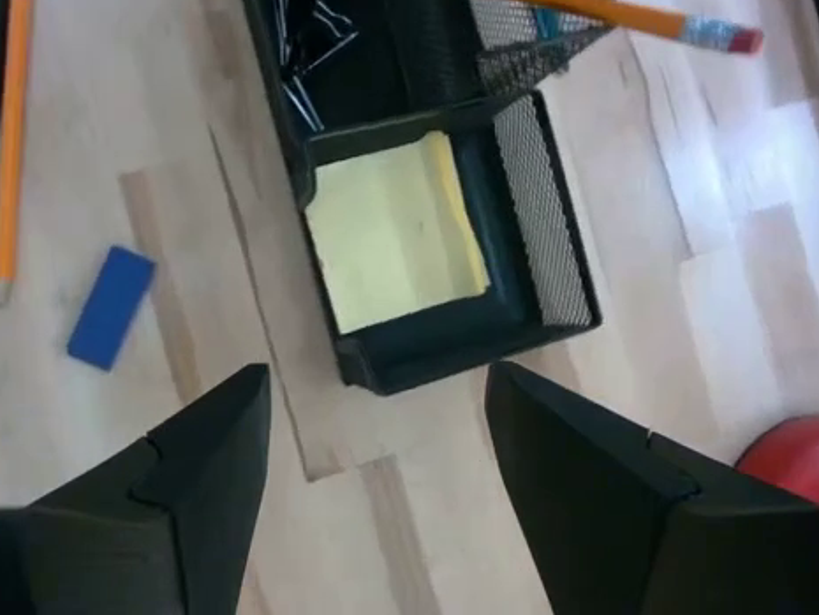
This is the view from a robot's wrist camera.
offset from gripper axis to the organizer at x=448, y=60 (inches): 1.6 to the right; 2.6 up
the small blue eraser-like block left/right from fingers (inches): 4.0 to the left
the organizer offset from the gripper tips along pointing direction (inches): 7.6
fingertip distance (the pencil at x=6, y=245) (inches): 7.7
